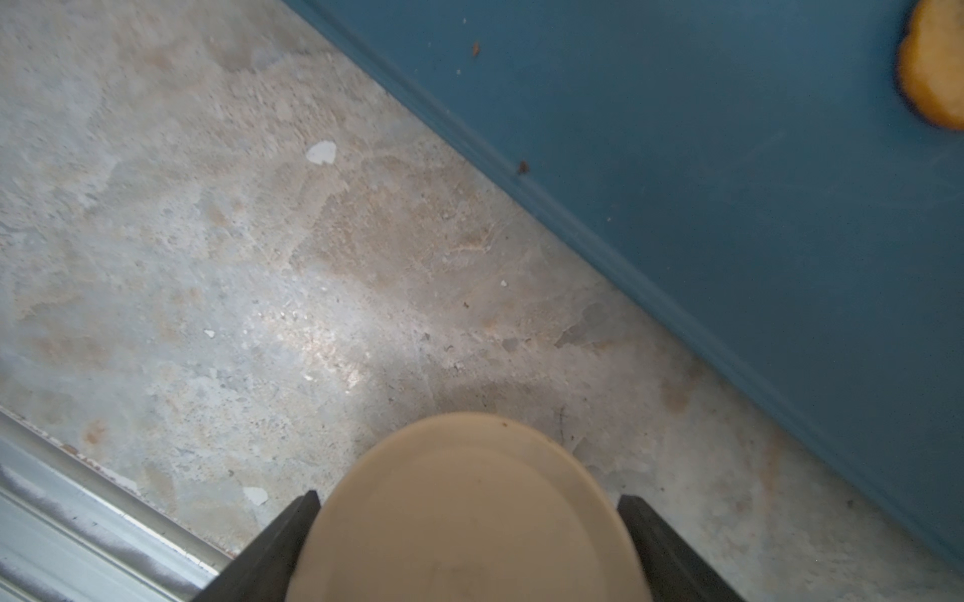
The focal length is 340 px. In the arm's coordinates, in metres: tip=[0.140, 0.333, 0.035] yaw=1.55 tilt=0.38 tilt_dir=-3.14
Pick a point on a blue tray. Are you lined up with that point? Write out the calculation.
Blue tray: pixel (741, 172)
Going straight down, the gripper lands at: (469, 468)
Offset right in the picture ≈ 0.081 m
Offset up in the picture ≈ 0.092 m
Picture right, in the arm's axes = (cos(yaw), sin(yaw)) = (cos(1.55), sin(1.55)) = (0.021, 1.000)
Picture up, in the arm's axes = (-sin(yaw), cos(yaw)) = (-1.000, 0.021)
Move = offset right * picture right + offset up * picture up = 0.081 * (0.021, 1.000) + 0.092 * (-1.000, 0.021) = (-0.090, 0.083) m
Target = tip + move = (0.140, 0.333) + (-0.090, 0.083) = (0.050, 0.416) m
Length of the move = sqrt((-0.090)^2 + 0.083^2) = 0.122 m
Lined up (within 0.02 m)? 0.122 >= 0.02, so no
